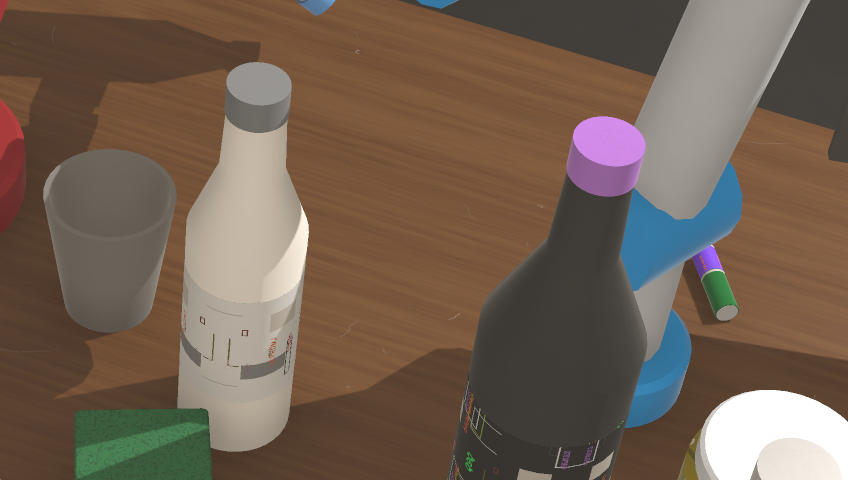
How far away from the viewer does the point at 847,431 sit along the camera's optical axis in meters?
0.963

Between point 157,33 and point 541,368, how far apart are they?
516mm

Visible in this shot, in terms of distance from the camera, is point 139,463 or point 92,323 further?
point 92,323

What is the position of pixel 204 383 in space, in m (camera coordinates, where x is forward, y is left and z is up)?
(1.064, 0.112, -0.073)

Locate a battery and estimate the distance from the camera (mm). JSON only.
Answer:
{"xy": [715, 284], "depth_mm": 1207}

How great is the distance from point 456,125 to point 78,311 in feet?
0.939

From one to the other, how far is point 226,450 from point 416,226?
0.206 meters

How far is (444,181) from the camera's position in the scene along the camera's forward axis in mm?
1262

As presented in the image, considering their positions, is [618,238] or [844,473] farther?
[844,473]

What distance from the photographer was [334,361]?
1.149 meters

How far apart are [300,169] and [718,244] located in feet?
0.838

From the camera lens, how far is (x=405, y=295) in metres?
1.191

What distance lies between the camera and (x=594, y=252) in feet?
2.864

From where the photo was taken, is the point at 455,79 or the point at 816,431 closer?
the point at 816,431

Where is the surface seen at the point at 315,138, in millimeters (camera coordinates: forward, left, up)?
(1275, 66, 62)

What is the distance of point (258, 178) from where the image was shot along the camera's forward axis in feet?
3.204

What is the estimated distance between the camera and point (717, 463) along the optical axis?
94.1 centimetres

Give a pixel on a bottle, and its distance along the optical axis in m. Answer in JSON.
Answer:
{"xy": [561, 332], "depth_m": 0.893}

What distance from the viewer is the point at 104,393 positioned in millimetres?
1114
